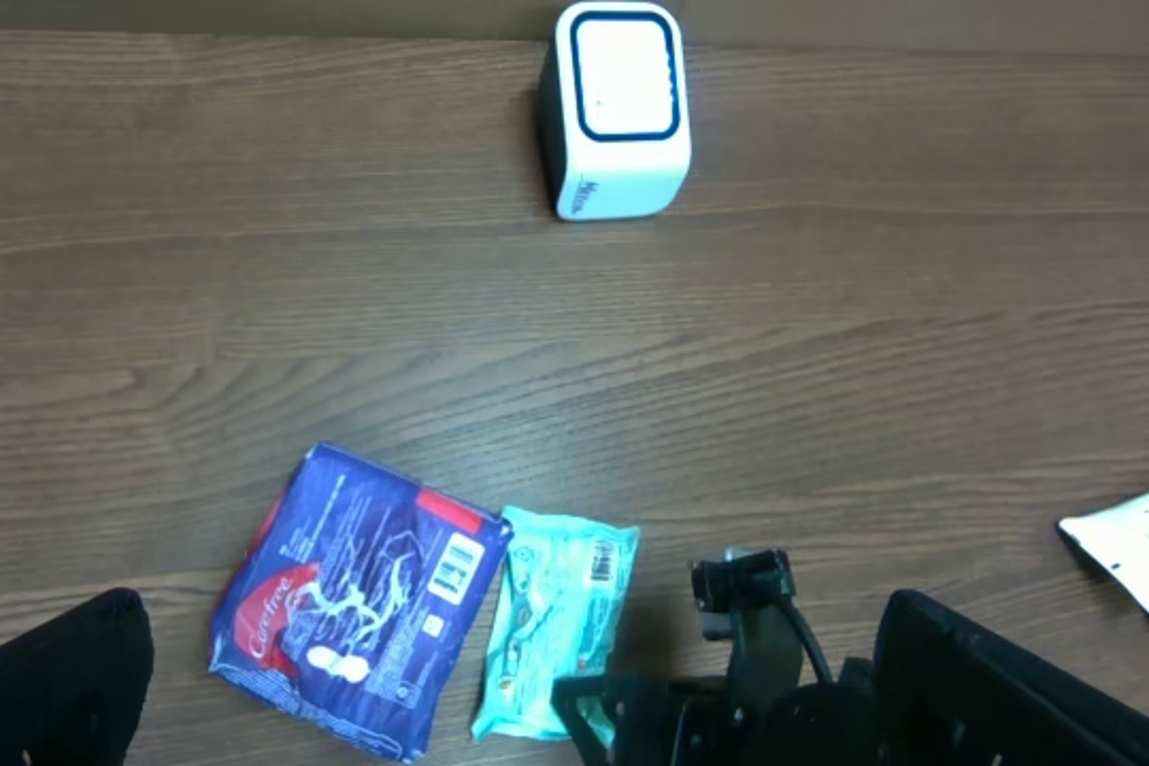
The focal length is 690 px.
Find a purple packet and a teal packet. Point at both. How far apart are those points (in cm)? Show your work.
Purple packet: at (358, 586), depth ≈ 34.3 cm
Teal packet: at (571, 554), depth ≈ 40.3 cm
Offset in the image plane ≈ 11.2 cm
Depth offset = 40.3 − 34.3 = 6.0 cm
Straight-line distance = √(offset in the image plane² + depth offset²) = √(11.2² + 6.0²) = 12.7 cm
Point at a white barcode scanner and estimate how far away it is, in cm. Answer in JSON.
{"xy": [613, 128], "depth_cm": 45.0}
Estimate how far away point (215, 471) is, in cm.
40.7
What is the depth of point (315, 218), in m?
0.466
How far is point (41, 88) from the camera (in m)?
0.459
